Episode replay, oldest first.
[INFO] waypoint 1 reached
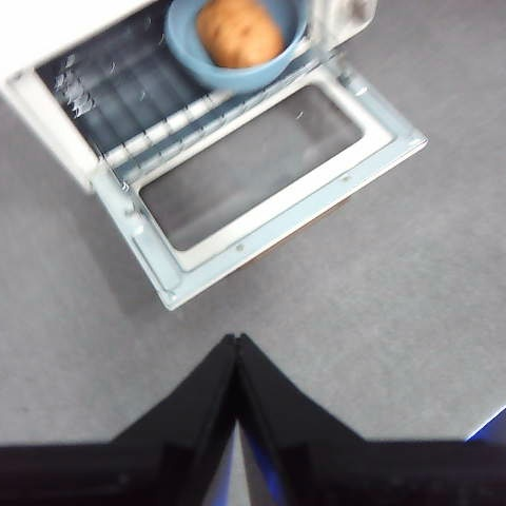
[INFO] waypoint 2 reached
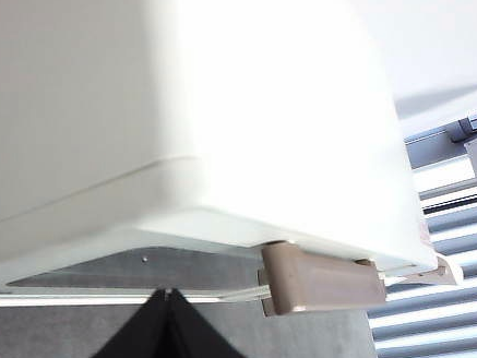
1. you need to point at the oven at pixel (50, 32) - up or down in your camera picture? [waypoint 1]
Up
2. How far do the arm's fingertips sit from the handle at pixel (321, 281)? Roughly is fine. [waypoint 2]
About 0.11 metres
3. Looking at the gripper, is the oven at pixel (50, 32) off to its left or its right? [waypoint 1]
Left
